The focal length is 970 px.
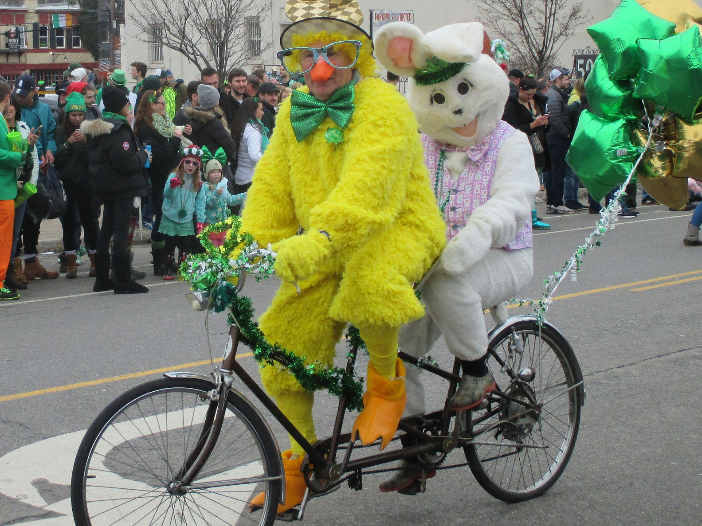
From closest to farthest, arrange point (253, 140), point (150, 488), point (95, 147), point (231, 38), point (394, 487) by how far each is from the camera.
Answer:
point (150, 488) → point (394, 487) → point (95, 147) → point (253, 140) → point (231, 38)

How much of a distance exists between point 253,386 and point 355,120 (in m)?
0.99

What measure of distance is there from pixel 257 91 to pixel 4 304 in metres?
4.74

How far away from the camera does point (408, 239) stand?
11.1ft

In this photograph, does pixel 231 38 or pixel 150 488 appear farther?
pixel 231 38

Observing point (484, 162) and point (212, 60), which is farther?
point (212, 60)

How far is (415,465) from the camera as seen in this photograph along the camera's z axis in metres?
3.92

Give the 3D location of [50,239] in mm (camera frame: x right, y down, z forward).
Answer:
(-3917, -309, 12747)

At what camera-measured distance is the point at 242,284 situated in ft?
10.5

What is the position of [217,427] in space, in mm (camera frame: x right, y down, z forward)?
(-437, 539, 3193)

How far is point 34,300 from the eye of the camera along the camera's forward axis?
30.1ft

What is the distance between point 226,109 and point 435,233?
954cm

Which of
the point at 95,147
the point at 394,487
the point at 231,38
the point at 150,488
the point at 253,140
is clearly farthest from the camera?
the point at 231,38

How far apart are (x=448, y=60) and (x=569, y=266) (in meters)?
1.08

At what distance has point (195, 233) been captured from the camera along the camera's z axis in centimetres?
1016

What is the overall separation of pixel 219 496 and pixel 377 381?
691mm

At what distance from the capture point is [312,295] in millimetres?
3496

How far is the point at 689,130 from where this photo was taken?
13.6ft

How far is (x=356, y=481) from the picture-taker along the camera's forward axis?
11.9 ft

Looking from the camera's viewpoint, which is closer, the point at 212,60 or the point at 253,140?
the point at 253,140

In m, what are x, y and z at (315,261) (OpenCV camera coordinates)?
(-0.11, 0.00, 3.02)

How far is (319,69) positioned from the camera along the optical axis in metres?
3.39

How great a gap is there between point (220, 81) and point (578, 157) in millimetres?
23060
